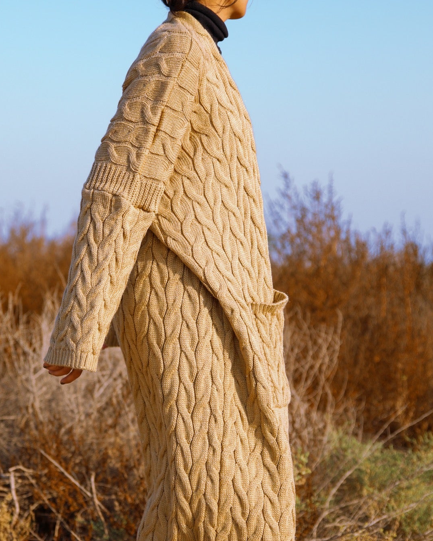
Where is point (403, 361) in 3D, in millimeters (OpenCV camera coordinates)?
(1217, 588, 4687)

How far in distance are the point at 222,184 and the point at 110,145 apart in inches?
10.4

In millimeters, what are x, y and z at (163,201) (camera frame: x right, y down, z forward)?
(-115, -150, 1533)

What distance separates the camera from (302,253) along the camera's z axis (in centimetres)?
541

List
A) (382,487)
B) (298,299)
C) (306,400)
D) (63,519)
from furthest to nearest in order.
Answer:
(298,299)
(306,400)
(382,487)
(63,519)

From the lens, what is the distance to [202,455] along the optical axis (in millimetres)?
1482

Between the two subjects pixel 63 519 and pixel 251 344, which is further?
pixel 63 519

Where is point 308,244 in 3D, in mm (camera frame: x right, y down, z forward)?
(699, -197, 5392)

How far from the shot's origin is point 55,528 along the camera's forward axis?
3.03 metres

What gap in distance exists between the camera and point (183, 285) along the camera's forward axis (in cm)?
151

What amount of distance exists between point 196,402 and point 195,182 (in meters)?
0.47

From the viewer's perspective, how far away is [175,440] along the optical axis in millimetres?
1497

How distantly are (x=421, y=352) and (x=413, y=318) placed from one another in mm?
411

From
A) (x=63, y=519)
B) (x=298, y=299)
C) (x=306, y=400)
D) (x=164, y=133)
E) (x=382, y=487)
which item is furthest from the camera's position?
(x=298, y=299)

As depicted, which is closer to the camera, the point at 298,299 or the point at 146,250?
the point at 146,250

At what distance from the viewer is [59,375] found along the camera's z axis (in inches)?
59.3

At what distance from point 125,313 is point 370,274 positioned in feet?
13.4

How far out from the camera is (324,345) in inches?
171

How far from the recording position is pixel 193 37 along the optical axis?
1563 millimetres

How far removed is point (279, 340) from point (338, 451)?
2278 mm

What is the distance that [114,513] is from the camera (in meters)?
3.05

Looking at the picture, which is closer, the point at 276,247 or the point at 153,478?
the point at 153,478

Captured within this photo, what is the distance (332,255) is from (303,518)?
2658 mm
